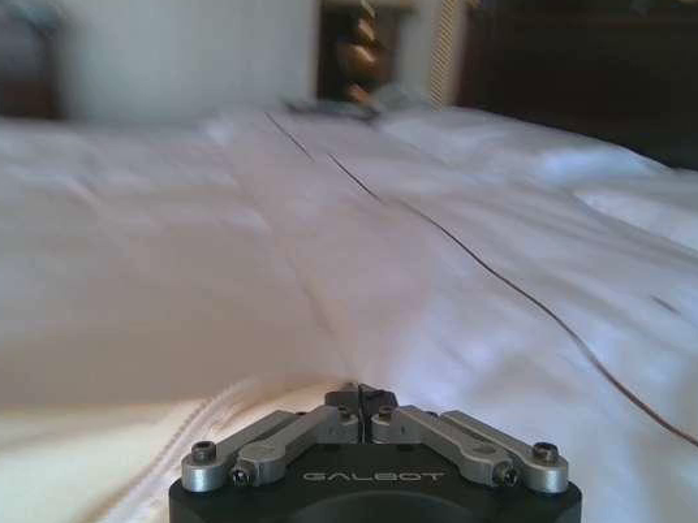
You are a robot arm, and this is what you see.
The photo places the spot at (116, 76) at a depth of 2.92 m.
The spot at (216, 87) appears at a camera distance of 3.16 m.
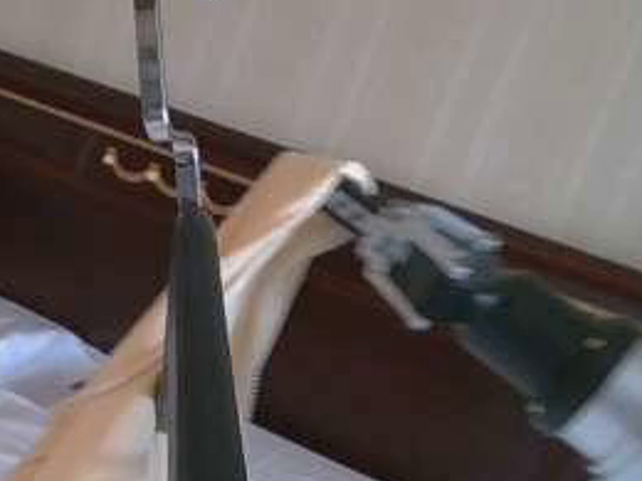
The photo places the spot at (356, 129) at a depth of 1.99 m.
The spot at (16, 302) appears at a camera distance of 2.11 m.
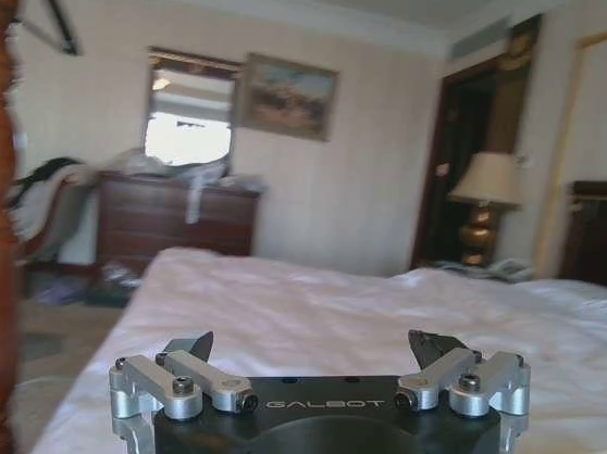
The photo places the spot at (533, 309) at a depth of 1.44 m.
The spot at (523, 316) appears at a camera distance of 1.30 m.
